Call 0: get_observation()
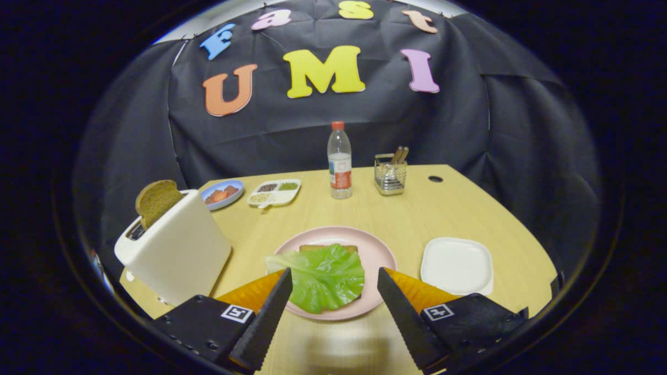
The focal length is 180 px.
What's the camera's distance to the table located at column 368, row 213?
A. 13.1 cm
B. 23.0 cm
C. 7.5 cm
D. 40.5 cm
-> D. 40.5 cm
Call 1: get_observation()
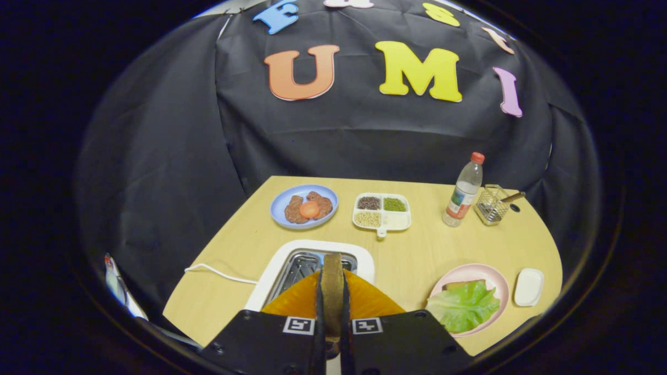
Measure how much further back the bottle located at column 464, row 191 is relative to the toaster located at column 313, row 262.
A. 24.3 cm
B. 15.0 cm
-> B. 15.0 cm
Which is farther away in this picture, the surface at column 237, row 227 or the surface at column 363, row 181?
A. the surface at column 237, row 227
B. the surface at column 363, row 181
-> B. the surface at column 363, row 181
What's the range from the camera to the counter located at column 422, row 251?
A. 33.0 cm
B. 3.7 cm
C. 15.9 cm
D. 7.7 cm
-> A. 33.0 cm
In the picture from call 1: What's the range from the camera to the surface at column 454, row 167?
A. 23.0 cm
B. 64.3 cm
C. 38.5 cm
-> B. 64.3 cm
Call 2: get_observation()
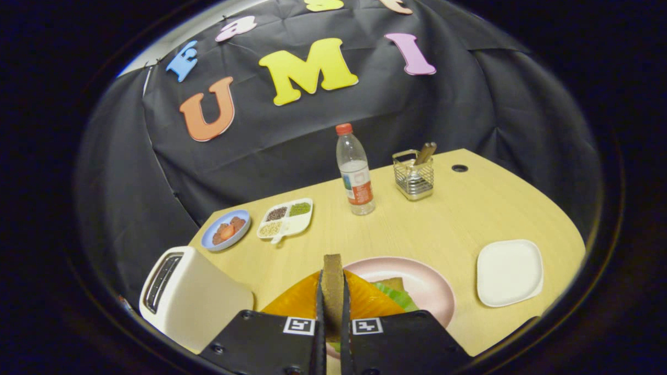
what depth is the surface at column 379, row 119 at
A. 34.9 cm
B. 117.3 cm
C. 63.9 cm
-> C. 63.9 cm
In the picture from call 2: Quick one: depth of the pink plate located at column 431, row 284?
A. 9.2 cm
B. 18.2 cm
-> B. 18.2 cm
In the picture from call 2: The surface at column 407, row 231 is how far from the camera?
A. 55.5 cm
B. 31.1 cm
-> B. 31.1 cm
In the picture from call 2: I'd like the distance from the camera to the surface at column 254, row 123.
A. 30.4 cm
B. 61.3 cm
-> B. 61.3 cm
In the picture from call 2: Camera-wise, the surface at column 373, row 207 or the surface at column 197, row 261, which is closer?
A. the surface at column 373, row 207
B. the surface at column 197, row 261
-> B. the surface at column 197, row 261
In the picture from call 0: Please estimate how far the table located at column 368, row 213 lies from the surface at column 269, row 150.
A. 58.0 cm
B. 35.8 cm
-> A. 58.0 cm
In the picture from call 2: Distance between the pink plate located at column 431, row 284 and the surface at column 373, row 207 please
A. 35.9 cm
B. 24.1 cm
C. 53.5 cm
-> B. 24.1 cm
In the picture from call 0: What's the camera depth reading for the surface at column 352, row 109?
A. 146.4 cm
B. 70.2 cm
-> B. 70.2 cm
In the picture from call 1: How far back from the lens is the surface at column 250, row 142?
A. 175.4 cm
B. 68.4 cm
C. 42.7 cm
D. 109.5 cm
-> B. 68.4 cm
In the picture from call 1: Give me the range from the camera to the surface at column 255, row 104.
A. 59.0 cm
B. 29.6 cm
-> A. 59.0 cm
